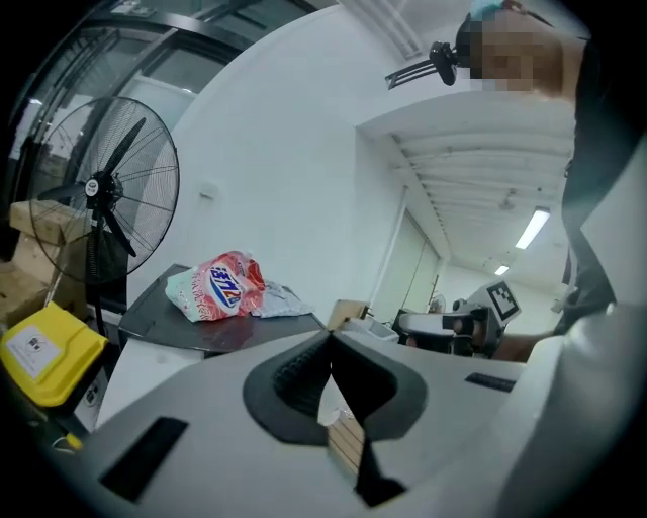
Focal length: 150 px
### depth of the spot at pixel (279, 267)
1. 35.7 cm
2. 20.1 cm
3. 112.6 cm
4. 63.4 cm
3. 112.6 cm

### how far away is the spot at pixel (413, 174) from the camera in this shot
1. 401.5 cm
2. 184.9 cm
2. 184.9 cm

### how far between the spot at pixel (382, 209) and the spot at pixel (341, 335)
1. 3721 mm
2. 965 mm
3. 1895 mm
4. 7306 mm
3. 1895 mm

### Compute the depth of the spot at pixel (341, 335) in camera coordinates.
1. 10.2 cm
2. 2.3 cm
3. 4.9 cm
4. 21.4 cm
1. 10.2 cm

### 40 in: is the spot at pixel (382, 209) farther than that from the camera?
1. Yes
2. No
1. Yes

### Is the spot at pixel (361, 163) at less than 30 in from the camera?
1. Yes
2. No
2. No

